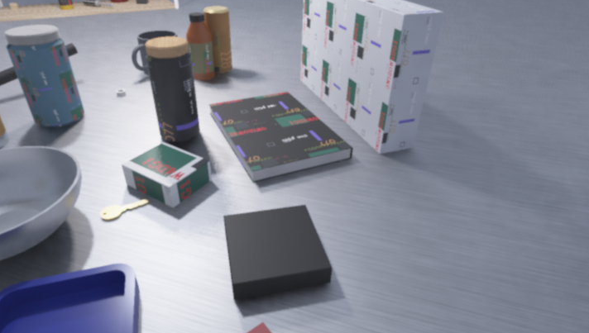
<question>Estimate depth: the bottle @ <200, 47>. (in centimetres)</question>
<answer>Roughly 74.4 cm.</answer>
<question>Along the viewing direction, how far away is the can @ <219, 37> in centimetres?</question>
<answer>Roughly 77.2 cm.</answer>
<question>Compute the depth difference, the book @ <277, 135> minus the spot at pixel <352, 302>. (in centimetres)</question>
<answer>Roughly 21.2 cm.</answer>
